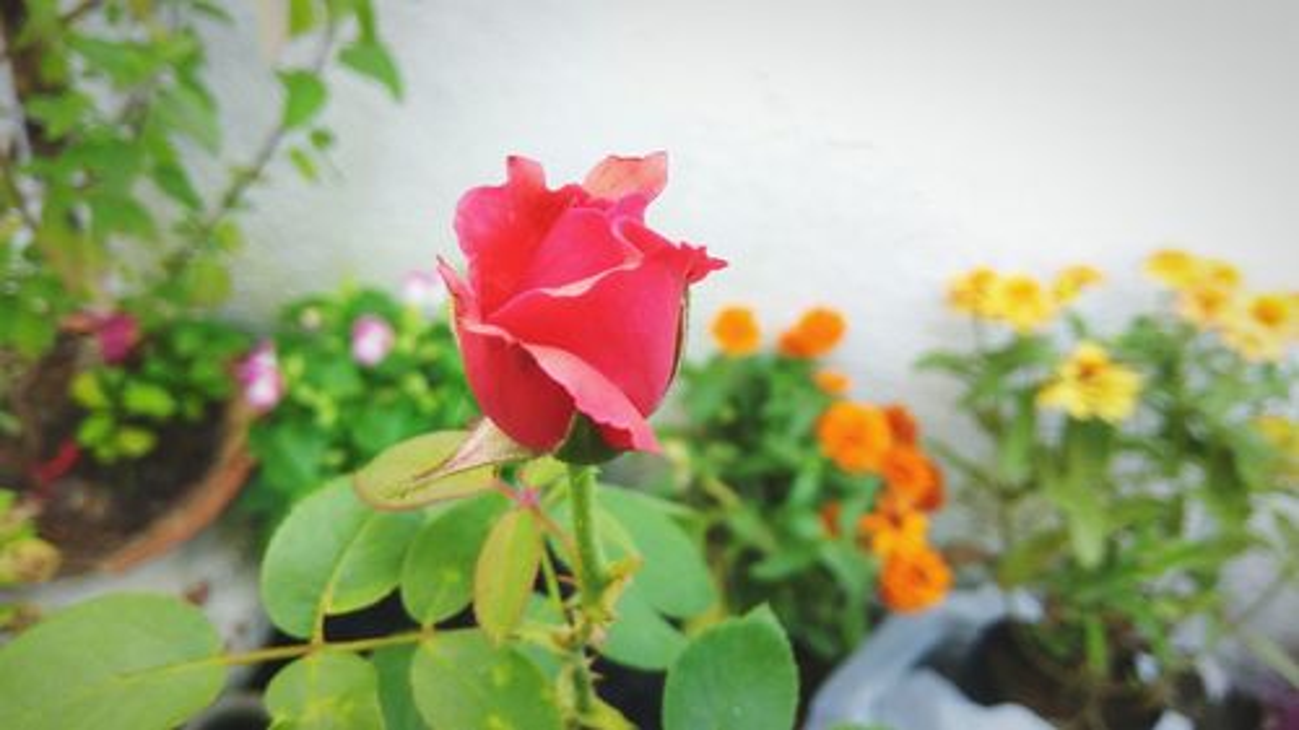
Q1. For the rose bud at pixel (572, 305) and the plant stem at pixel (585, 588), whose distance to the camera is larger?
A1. The plant stem, I'd say.

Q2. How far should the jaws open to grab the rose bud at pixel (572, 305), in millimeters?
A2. It's about 55 millimeters across.

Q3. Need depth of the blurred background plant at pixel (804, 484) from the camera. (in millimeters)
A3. Its depth is about 655 millimeters.

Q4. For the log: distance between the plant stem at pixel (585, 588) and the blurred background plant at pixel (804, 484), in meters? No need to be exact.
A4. Around 0.36 meters.

